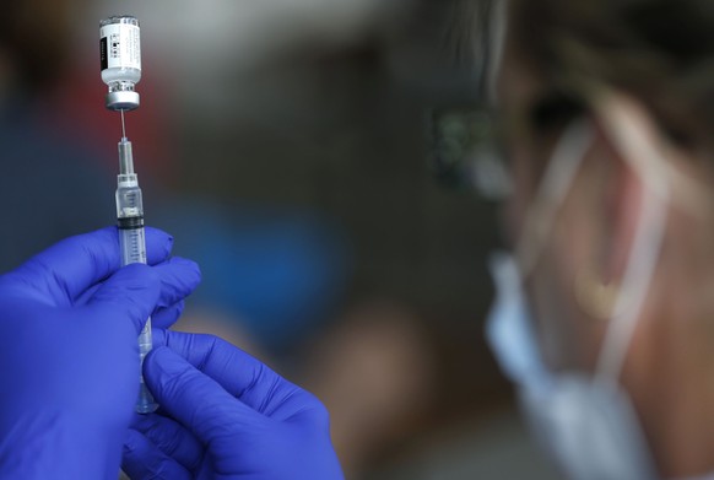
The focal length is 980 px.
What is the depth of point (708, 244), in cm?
52.8
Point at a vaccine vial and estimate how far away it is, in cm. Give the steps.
Location: (120, 60)
Endpoints: (119, 16), (123, 109)
Size in pixels = √((123 - 119)² + (109 - 16)²) = 93 px
True size ≈ 3.5 cm
Distance = focal length × true size / size in pixels = 980 × 3.5 / 93 = 36.9 cm
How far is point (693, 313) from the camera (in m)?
0.537
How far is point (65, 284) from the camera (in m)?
0.386
